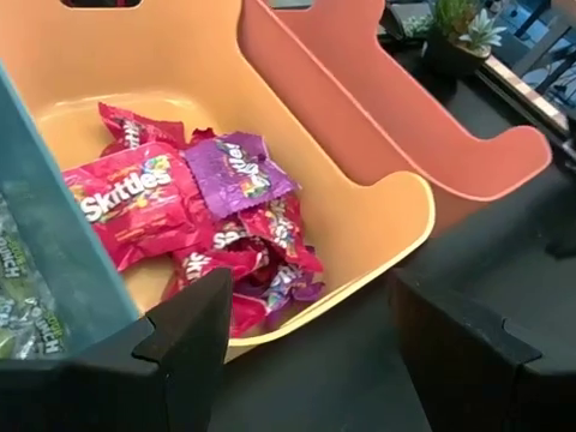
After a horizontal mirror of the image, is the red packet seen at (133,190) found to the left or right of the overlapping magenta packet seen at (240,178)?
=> right
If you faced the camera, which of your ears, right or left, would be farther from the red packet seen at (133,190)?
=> left
